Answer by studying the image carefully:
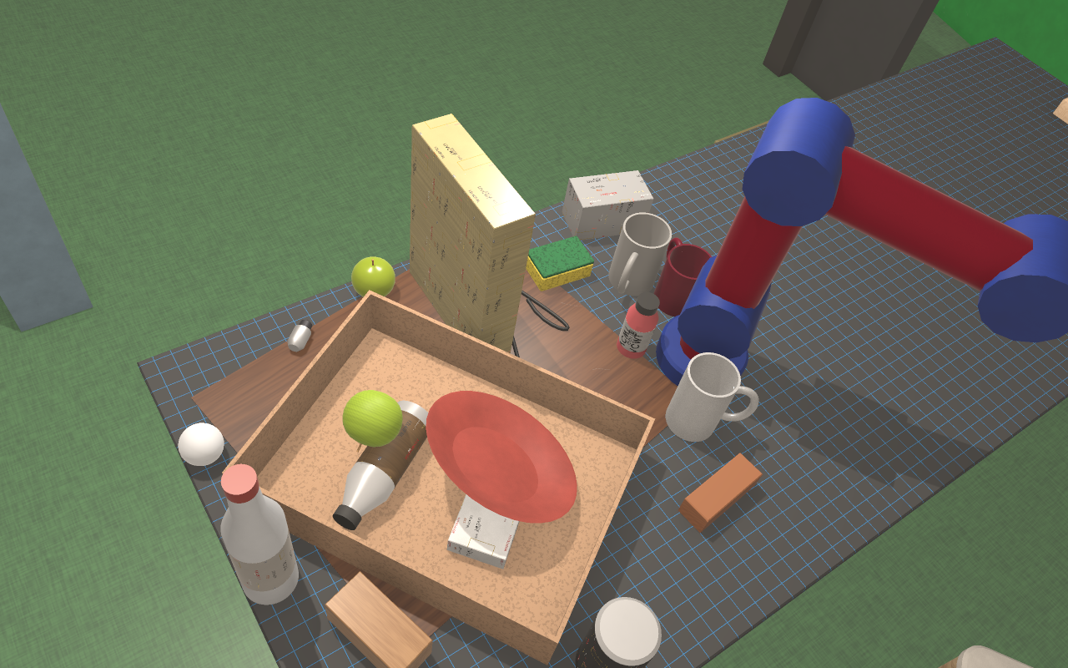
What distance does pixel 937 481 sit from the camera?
1102mm

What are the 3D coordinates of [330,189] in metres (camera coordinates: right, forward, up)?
(-0.630, 2.576, 0.446)

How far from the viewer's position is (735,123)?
10.021ft

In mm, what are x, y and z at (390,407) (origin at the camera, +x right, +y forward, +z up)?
(-161, 928, -83)

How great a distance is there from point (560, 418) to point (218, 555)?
1.126m

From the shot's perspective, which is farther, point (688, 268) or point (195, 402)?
point (688, 268)

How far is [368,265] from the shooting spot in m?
1.126

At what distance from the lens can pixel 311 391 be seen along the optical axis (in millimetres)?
1022

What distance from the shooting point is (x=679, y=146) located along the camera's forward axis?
2.929m

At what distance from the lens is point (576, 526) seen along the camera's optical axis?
990mm

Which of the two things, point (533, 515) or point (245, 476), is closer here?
point (245, 476)

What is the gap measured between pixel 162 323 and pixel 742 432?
5.484 feet

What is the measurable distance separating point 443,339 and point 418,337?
1.65 inches

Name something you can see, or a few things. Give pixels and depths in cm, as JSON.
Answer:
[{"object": "plate", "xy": [501, 457], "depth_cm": 99.9}, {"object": "mug", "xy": [675, 282], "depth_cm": 116.8}]

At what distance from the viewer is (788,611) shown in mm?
1935

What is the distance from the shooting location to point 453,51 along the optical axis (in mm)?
3098

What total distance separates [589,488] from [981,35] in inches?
136.43

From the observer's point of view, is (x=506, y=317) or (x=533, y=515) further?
(x=506, y=317)
